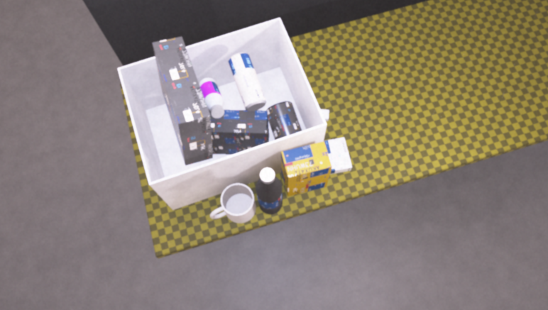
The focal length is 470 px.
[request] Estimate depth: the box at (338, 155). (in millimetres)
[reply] around 1202 millimetres
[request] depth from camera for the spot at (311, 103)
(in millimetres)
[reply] around 1084 millimetres
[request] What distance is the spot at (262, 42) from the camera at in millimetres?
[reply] around 1187 millimetres
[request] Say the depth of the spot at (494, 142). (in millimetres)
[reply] around 1234 millimetres
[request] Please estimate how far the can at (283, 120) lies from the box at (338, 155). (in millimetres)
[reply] around 170 millimetres
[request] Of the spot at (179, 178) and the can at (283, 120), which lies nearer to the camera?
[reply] the spot at (179, 178)
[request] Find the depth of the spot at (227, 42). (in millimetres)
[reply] around 1134 millimetres
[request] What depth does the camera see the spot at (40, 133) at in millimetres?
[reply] around 1994 millimetres
